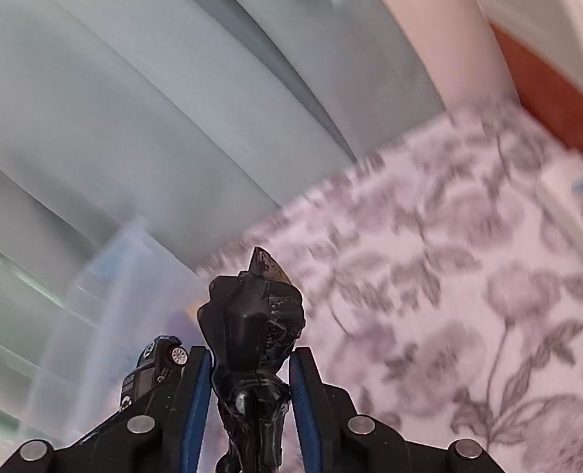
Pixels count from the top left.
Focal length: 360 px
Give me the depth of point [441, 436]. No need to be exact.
20 cm
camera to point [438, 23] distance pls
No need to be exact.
32 cm
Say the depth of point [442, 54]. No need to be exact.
34 cm
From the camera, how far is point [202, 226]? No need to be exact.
49 cm
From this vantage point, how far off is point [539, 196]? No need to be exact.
24 cm
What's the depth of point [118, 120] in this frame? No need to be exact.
35 cm
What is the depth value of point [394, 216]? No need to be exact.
36 cm
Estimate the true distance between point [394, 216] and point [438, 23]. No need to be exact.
22 cm
